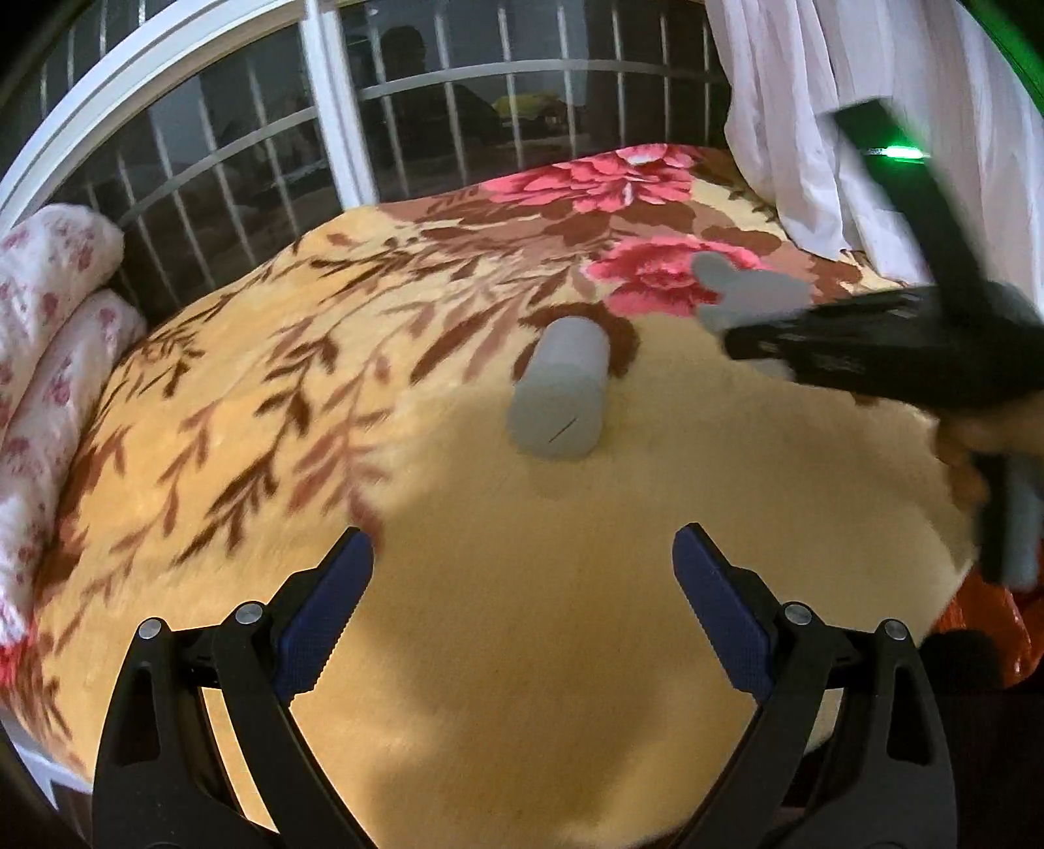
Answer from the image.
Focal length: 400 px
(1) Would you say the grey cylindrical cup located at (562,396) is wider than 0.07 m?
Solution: no
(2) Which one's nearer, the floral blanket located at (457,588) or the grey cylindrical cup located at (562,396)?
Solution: floral blanket
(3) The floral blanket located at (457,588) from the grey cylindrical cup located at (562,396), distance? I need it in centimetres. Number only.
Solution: 10.0
